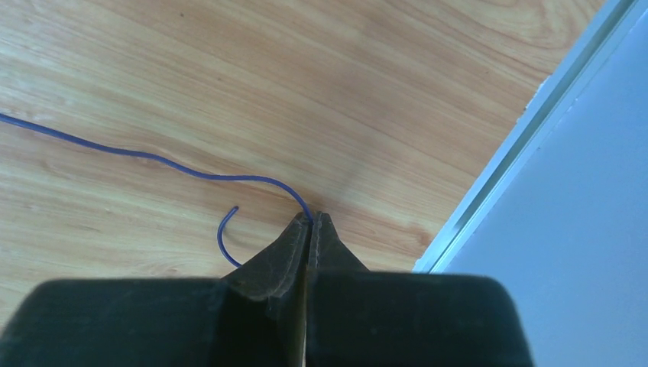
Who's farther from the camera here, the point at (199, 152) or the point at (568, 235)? The point at (568, 235).
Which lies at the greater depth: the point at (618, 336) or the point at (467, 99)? The point at (618, 336).
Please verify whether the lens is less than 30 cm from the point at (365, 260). Yes.
